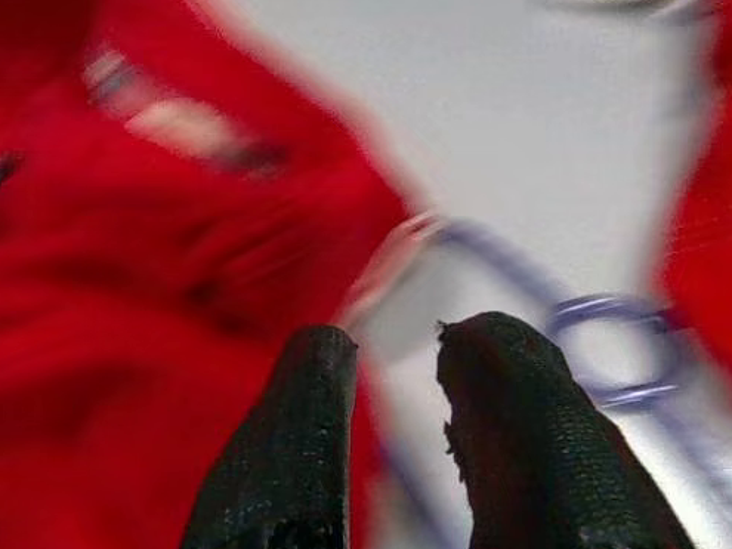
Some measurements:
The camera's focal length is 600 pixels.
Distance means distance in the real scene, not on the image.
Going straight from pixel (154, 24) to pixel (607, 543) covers 25 cm.
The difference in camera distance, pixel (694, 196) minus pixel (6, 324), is 9 cm.
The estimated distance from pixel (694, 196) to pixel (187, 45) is 21 cm.
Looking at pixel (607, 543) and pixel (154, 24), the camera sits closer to pixel (607, 543).
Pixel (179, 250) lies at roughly 16 cm from the camera.
